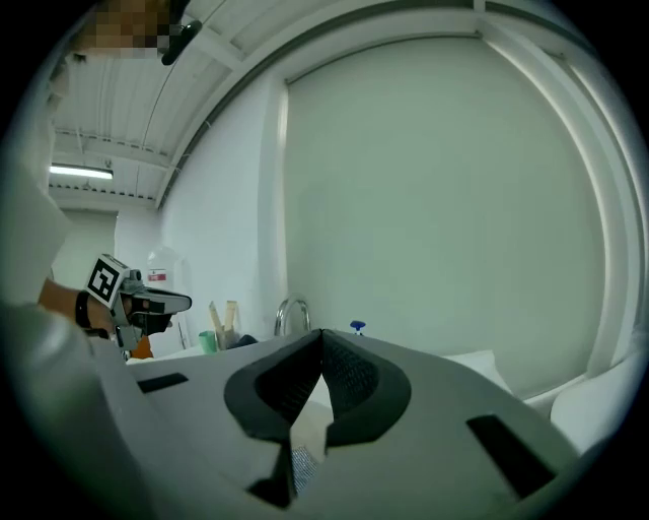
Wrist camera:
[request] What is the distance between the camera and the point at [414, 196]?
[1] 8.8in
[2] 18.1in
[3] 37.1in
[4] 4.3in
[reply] [2] 18.1in
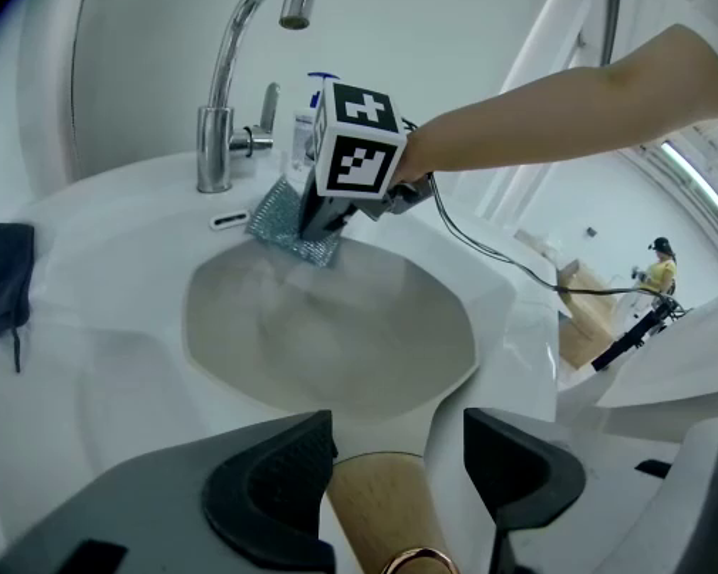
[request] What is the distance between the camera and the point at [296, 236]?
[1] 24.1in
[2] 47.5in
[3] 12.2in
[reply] [3] 12.2in
